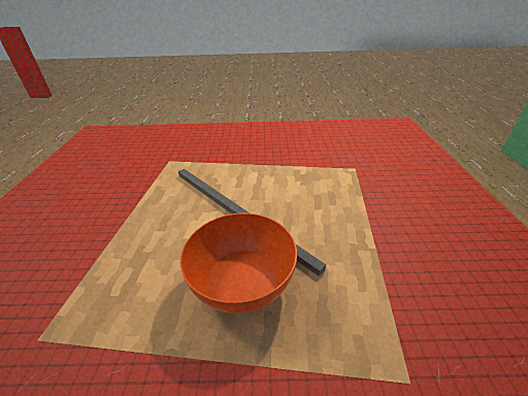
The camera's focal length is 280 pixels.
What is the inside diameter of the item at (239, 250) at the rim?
92 mm.

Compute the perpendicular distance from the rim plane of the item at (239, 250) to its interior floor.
35 mm.

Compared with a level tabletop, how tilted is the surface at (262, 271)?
0°.

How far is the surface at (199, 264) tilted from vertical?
33°.

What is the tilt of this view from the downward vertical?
52°.

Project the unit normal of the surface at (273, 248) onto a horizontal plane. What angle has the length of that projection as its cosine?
33°.

